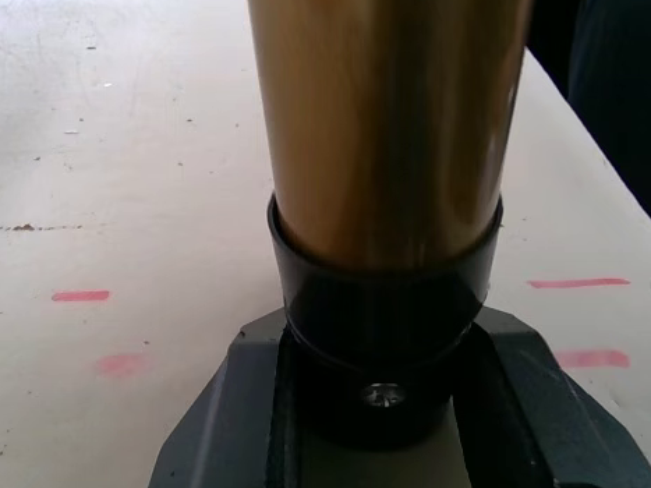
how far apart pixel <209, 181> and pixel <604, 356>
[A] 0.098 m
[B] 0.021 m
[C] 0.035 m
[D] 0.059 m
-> A
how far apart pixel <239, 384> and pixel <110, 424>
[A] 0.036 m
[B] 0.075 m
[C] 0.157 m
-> A
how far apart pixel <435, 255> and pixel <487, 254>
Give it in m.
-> 0.009 m.
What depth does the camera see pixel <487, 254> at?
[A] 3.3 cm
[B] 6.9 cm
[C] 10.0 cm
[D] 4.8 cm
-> B
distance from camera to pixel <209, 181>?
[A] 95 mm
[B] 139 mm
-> B
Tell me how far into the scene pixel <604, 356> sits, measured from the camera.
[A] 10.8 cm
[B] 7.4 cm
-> A
